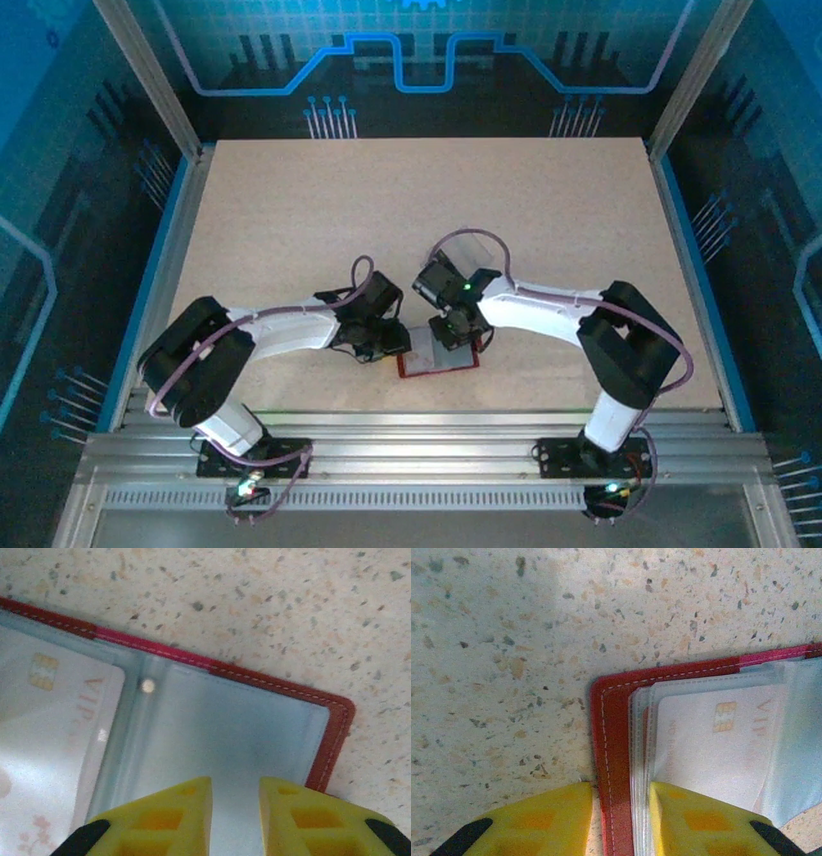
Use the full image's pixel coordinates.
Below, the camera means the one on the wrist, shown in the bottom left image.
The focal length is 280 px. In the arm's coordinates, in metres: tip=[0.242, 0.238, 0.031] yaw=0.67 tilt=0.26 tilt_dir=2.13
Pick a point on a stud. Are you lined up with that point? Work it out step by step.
Stud: pixel (148, 685)
Where the gripper would land: (233, 767)
Offset right in the picture: about -0.030 m
Offset up in the picture: about 0.033 m
Picture right, in the arm's axes = (cos(yaw), sin(yaw)) = (cos(0.67), sin(0.67)) = (0.784, 0.621)
Picture up, in the arm's axes = (-sin(yaw), cos(yaw)) = (-0.621, 0.784)
Move = offset right * picture right + offset up * picture up = -0.030 * (0.784, 0.621) + 0.033 * (-0.621, 0.784) = (-0.044, 0.007) m
Goal = tip + move = (0.242, 0.238) + (-0.044, 0.007) = (0.198, 0.245) m
Length of the move = sqrt((-0.044)^2 + 0.007^2) = 0.045 m
Lined up (within 0.02 m)? 0.045 >= 0.02, so no
